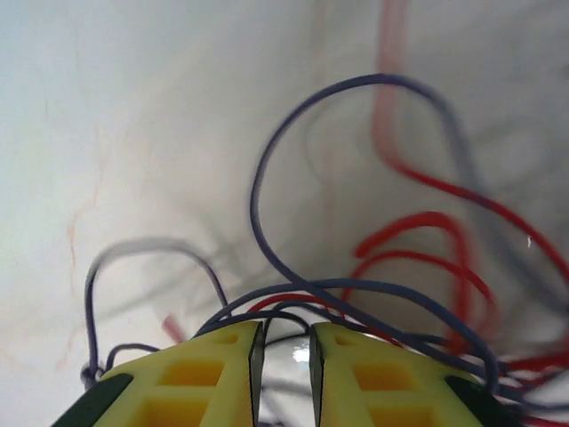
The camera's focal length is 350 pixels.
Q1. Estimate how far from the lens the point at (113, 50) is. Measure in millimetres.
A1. about 101 millimetres

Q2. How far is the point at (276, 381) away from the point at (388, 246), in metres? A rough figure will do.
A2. about 0.06 metres

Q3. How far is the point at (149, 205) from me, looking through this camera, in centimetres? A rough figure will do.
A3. about 11 centimetres

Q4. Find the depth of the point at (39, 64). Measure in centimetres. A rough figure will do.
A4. about 11 centimetres

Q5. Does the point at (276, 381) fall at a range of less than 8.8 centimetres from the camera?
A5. no

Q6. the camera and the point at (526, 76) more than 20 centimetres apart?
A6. no

